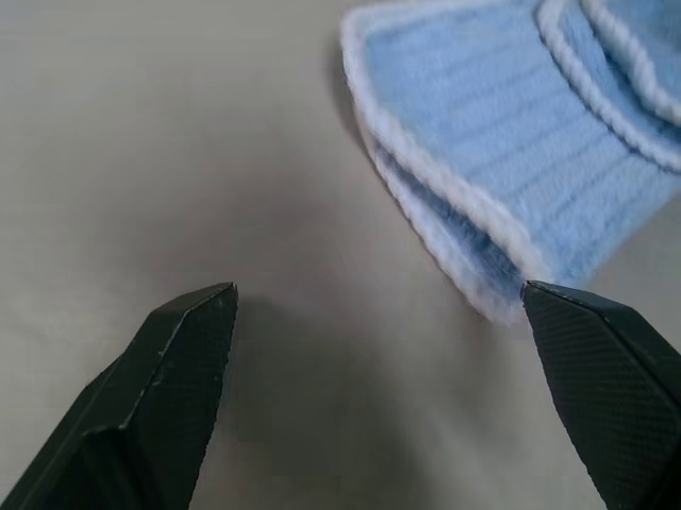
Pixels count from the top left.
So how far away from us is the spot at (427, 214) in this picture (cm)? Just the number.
12.1

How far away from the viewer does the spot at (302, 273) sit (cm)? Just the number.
10.9

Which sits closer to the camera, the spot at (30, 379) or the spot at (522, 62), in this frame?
spot at (30, 379)

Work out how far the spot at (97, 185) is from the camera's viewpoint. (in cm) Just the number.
10.2

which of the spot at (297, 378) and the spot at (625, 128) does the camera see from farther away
spot at (625, 128)

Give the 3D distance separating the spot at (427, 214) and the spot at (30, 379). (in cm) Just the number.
10.3

